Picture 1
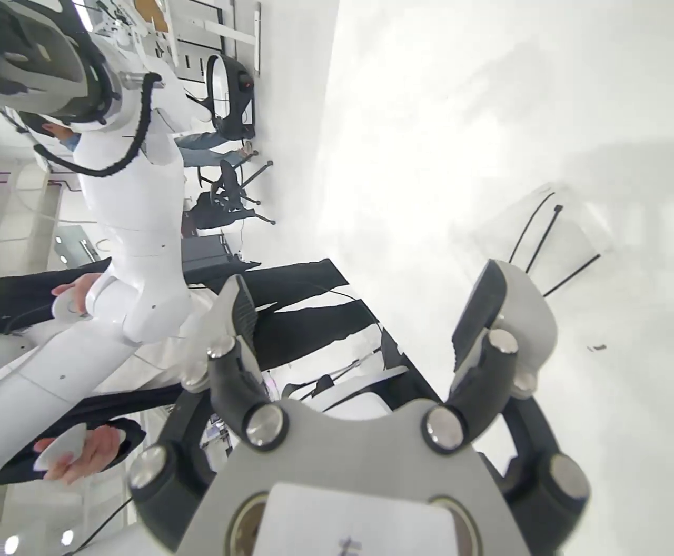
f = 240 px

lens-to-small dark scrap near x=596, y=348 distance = 18.6 cm.
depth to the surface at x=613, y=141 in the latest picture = 15.8 cm.
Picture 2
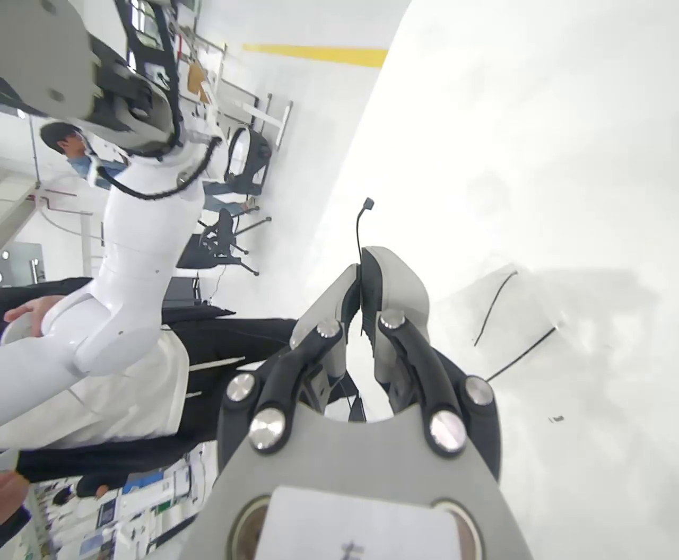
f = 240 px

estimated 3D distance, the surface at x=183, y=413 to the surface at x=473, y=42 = 97.0 cm.
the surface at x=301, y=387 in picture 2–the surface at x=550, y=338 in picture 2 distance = 24.4 cm.
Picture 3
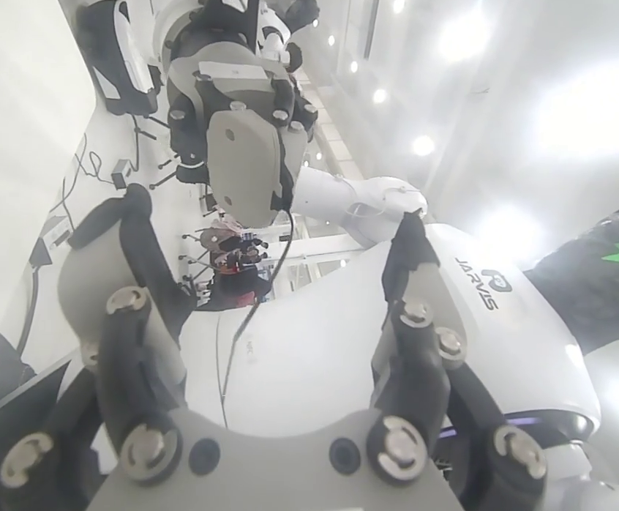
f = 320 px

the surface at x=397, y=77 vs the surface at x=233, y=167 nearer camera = The surface at x=233, y=167.
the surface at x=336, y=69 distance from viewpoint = 592.7 cm.
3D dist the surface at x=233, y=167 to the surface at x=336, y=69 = 679.8 cm.
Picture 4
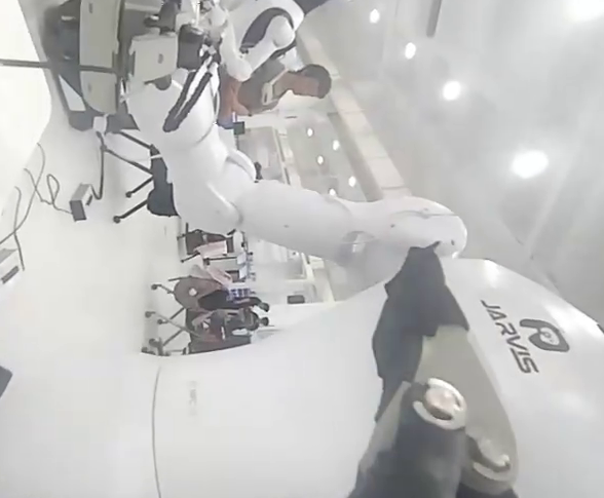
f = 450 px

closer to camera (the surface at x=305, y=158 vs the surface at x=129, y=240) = The surface at x=129, y=240.
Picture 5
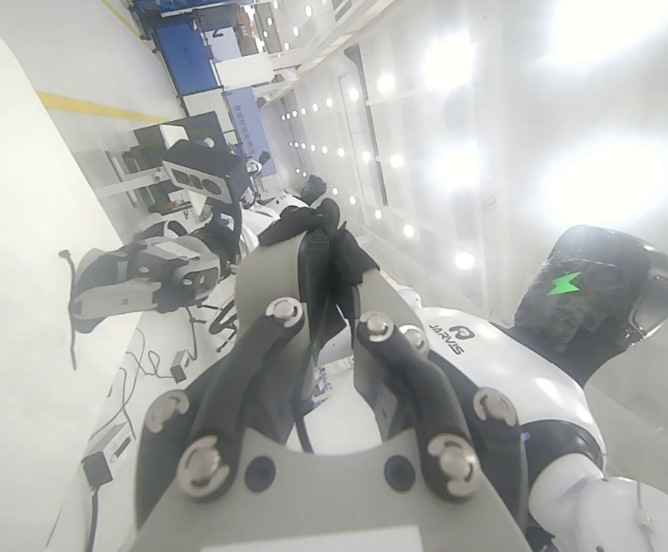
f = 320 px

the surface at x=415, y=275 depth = 601.0 cm.
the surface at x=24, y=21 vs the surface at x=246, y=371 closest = The surface at x=246, y=371.
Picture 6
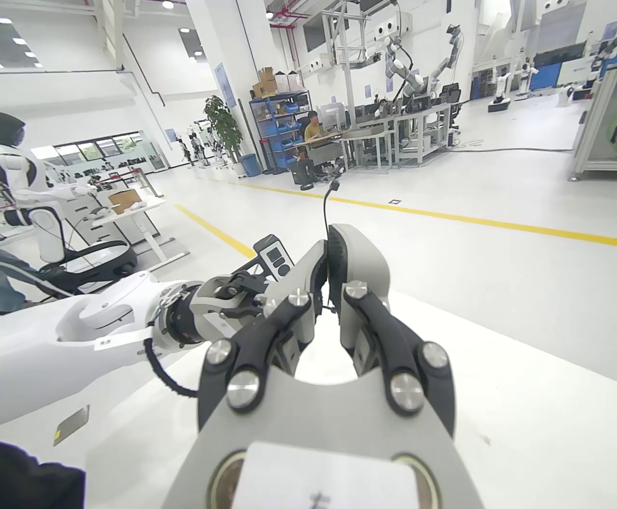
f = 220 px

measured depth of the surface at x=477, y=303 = 125.1 cm.
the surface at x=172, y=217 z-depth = 389.1 cm.
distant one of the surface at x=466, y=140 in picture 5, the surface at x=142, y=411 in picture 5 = The surface at x=466, y=140 in picture 5.
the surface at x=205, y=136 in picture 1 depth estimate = 245.6 cm.
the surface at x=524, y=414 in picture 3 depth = 35.1 cm.
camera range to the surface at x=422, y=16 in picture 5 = 408.9 cm.
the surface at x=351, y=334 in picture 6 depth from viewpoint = 8.8 cm.
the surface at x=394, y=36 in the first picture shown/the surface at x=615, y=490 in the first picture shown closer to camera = The surface at x=615, y=490 in the first picture shown.
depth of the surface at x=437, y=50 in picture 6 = 468.7 cm.
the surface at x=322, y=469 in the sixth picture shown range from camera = 4.5 cm.
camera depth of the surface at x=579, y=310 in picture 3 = 48.0 cm.
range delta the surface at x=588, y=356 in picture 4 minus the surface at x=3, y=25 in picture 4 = -13.8 cm.
